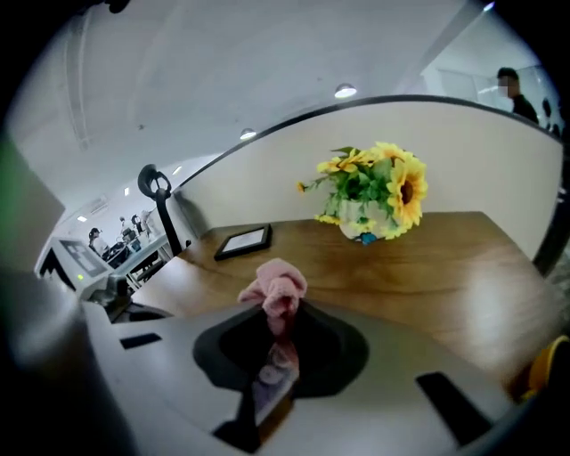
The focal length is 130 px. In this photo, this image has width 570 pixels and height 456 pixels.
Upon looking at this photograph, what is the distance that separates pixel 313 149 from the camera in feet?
0.953

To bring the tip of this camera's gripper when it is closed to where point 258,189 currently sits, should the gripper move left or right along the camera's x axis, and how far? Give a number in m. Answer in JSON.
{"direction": "left", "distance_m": 0.080}

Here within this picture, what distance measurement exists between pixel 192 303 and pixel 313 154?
42.5 centimetres

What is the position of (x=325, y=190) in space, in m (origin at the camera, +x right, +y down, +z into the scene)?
(0.101, -0.103, 0.329)

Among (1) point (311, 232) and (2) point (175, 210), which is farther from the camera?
(2) point (175, 210)

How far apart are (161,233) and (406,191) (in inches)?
62.93

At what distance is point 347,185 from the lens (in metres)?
0.209

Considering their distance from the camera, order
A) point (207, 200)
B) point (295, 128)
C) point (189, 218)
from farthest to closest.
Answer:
point (189, 218), point (207, 200), point (295, 128)

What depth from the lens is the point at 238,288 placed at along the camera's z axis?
0.763 ft

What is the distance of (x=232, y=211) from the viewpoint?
0.519 m

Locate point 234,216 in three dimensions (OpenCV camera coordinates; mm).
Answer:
(-210, -55, 529)

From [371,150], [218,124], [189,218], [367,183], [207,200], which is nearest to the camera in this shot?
[367,183]

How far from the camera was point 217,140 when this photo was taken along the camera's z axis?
364.5 centimetres

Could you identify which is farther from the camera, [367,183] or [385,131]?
[385,131]

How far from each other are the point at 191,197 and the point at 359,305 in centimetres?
78.7

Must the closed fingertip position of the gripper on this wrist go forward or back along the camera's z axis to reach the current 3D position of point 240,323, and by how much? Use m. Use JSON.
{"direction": "back", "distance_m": 0.044}

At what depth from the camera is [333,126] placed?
0.806 feet

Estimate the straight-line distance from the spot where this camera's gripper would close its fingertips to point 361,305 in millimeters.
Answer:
114

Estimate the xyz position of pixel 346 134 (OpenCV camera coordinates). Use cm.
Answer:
(13.1, -20.9, 24.4)

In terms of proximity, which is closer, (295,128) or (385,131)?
(385,131)

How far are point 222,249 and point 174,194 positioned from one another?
2.184 feet

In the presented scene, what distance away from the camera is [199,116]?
2.706 m

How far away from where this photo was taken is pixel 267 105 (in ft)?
12.171

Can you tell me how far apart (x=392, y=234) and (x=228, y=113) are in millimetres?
5254

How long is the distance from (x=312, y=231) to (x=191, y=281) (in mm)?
334

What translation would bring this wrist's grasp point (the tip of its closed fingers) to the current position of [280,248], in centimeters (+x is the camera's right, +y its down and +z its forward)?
(-0.7, -1.2, 20.3)

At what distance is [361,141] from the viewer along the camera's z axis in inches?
9.34
